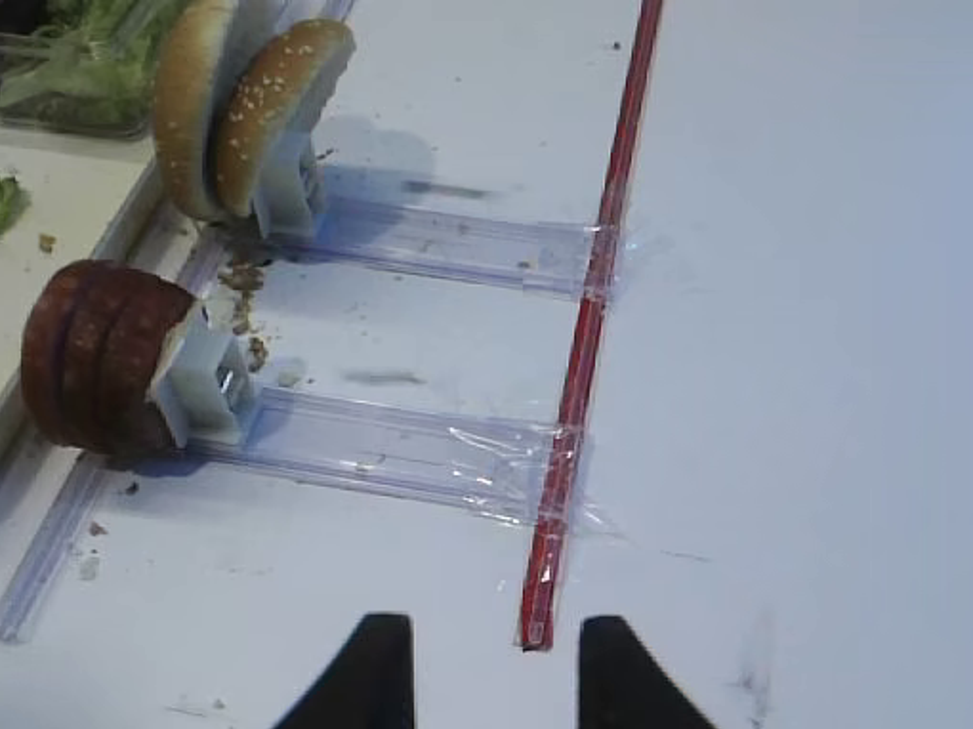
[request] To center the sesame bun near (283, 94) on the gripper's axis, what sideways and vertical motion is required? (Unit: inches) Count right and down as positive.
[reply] -2.9, -2.5
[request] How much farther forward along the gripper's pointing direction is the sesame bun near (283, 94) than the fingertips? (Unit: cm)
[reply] 25.0
